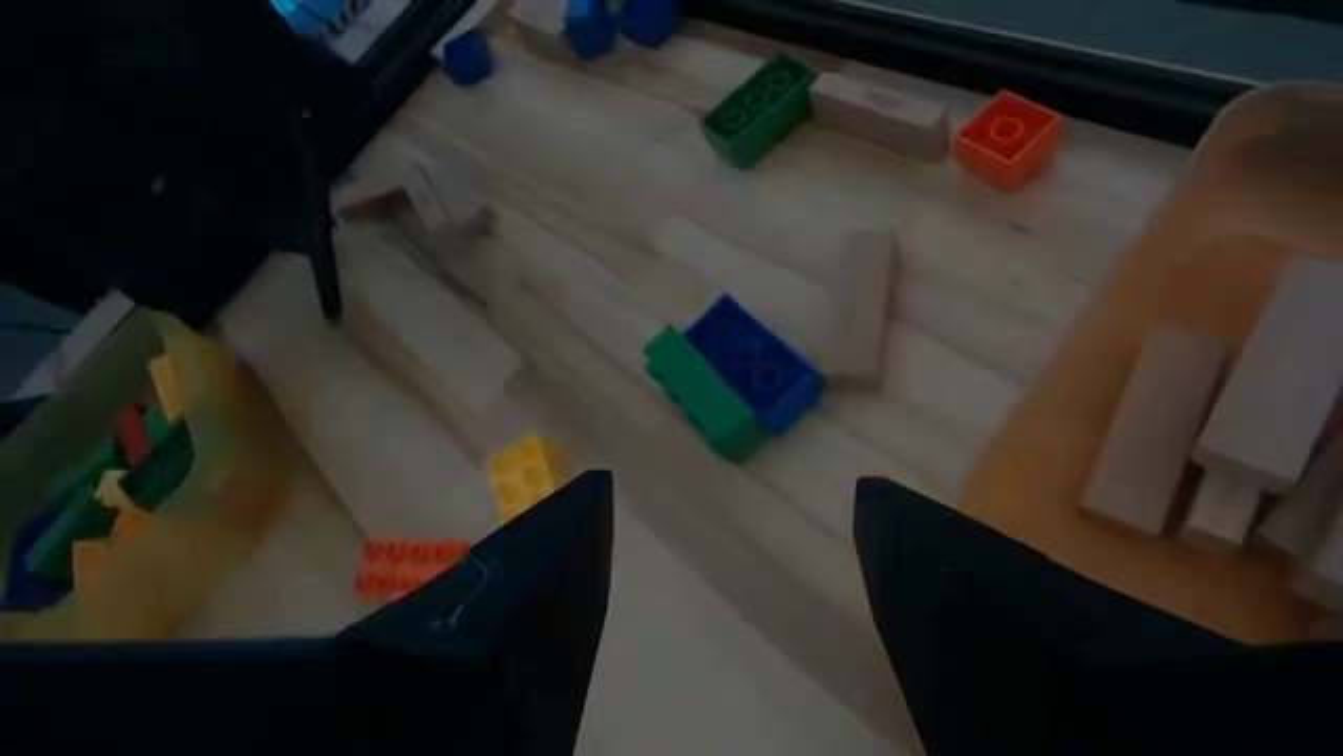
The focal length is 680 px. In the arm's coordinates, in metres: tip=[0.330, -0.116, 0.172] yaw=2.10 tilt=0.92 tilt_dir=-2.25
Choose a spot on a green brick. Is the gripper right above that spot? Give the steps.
Green brick: at (756, 106)
Where the gripper would land: (913, 634)
Offset right in the picture ≈ -0.037 m
Offset up in the picture ≈ 0.273 m
Picture right, in the arm's axes = (cos(yaw), sin(yaw)) = (cos(2.10), sin(2.10)) = (-0.505, 0.863)
Picture up, in the arm's axes = (-sin(yaw), cos(yaw)) = (-0.863, -0.505)
Move = offset right × picture right + offset up × picture up = -0.037 × (-0.505, 0.863) + 0.273 × (-0.863, -0.505) = (-0.217, -0.170) m
Target = tip + move = (0.330, -0.116) + (-0.217, -0.170) = (0.113, -0.286) m
Distance to move = √((-0.217)² + (-0.170)²) = 0.276 m
Lined up (within 0.02 m)? 0.276 ≥ 0.02, so no
